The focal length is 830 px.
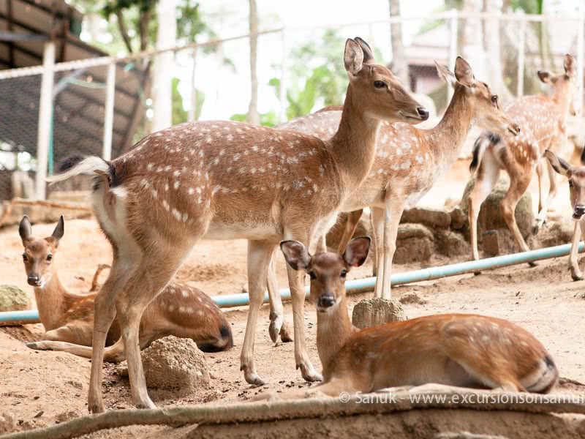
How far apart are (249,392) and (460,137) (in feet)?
14.2

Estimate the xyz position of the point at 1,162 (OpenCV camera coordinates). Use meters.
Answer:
(-4.81, -0.95, 13.85)

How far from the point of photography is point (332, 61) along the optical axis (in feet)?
73.7

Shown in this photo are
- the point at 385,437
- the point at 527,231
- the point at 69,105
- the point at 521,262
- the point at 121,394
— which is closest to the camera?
the point at 385,437

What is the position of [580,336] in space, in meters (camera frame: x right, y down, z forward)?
(2.08, 0.85, 6.00)

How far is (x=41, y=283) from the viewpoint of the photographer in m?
7.70

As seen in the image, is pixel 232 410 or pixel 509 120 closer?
pixel 232 410

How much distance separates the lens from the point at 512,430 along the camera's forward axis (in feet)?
12.5

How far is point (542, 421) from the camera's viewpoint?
388cm

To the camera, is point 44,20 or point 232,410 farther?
point 44,20

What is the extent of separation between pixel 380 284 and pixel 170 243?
308 centimetres

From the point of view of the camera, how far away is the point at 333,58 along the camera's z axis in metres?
21.1

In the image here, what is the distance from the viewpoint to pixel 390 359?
4356mm

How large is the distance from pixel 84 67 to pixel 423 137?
7.14 metres

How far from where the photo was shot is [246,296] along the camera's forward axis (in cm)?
771

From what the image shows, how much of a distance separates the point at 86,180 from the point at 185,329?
1.87 meters

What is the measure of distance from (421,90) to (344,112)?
42.5ft

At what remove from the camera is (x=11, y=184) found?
14.0 metres

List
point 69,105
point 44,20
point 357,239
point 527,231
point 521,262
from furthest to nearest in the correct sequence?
1. point 44,20
2. point 69,105
3. point 527,231
4. point 521,262
5. point 357,239

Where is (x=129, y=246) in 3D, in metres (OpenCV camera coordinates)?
(-1.03, 0.17, 5.31)

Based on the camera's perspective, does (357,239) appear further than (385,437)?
Yes

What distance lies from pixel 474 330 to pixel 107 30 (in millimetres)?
34858

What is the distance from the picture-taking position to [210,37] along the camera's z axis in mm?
30066
